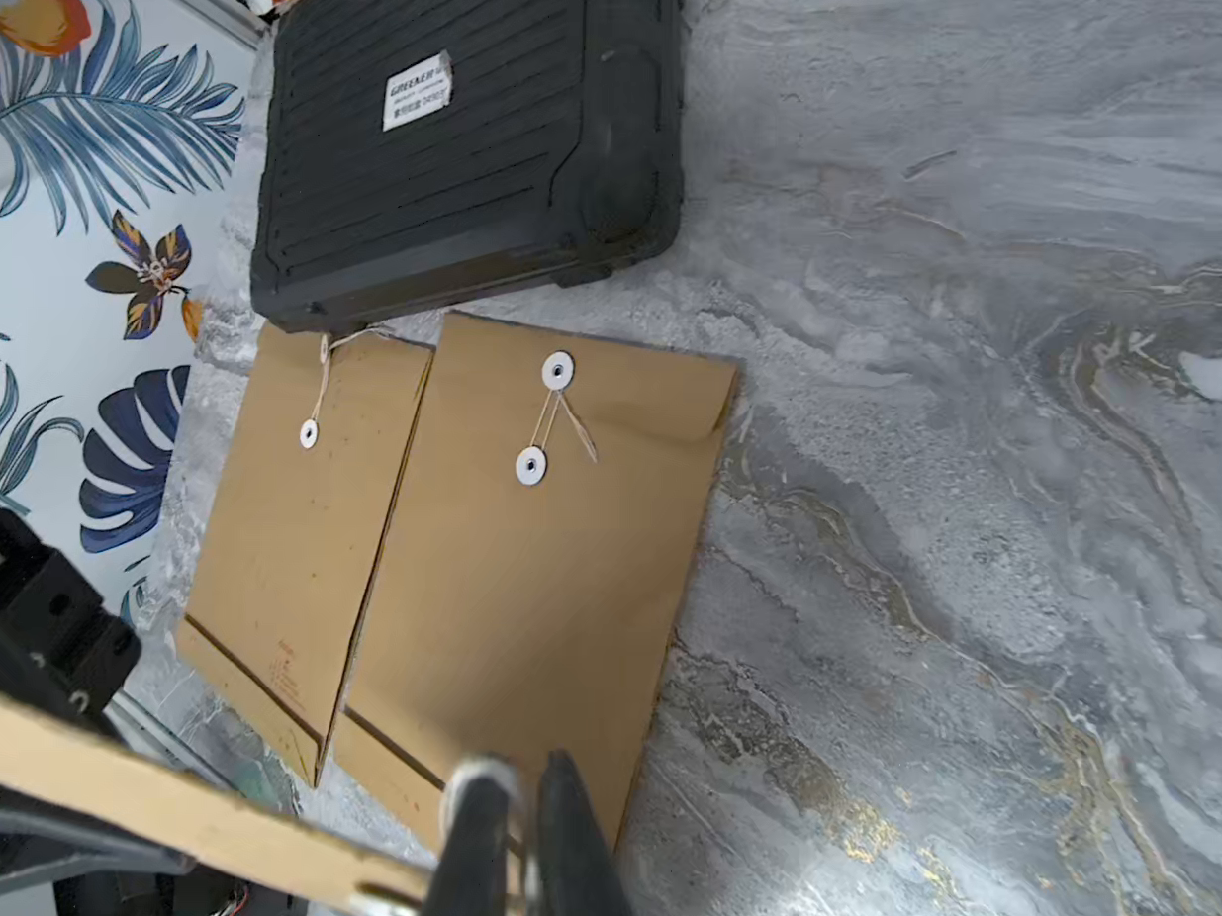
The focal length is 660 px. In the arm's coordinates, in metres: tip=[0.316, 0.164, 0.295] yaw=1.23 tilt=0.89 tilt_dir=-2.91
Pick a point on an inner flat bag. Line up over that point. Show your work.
Inner flat bag: pixel (532, 602)
Where the gripper would land: (853, 654)
Offset right in the image ≈ -0.191 m
Offset up in the image ≈ 0.021 m
Image right, in the arm's axes = (cos(yaw), sin(yaw)) = (cos(1.23), sin(1.23)) = (0.334, 0.942)
Image up, in the arm's axes = (-sin(yaw), cos(yaw)) = (-0.942, 0.334)
Move = offset right × image right + offset up × image up = -0.191 × (0.334, 0.942) + 0.021 × (-0.942, 0.334) = (-0.084, -0.173) m
Goal = tip + move = (0.316, 0.164) + (-0.084, -0.173) = (0.232, -0.009) m
Distance to move = √((-0.084)² + (-0.173)²) = 0.192 m
Lined up already (within 0.02 m)? 0.192 ≥ 0.02, so no
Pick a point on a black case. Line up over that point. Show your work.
Black case: pixel (471, 90)
Where the gripper would land: (853, 654)
Offset right in the image ≈ -0.184 m
Offset up in the image ≈ 0.327 m
Image right, in the arm's axes = (cos(yaw), sin(yaw)) = (cos(1.23), sin(1.23)) = (0.334, 0.942)
Image up, in the arm's axes = (-sin(yaw), cos(yaw)) = (-0.942, 0.334)
Move = offset right × image right + offset up × image up = -0.184 × (0.334, 0.942) + 0.327 × (-0.942, 0.334) = (-0.369, -0.064) m
Goal = tip + move = (0.316, 0.164) + (-0.369, -0.064) = (-0.053, 0.100) m
Distance to move = √((-0.369)² + (-0.064)²) = 0.375 m
Lined up already (within 0.02 m)? 0.375 ≥ 0.02, so no
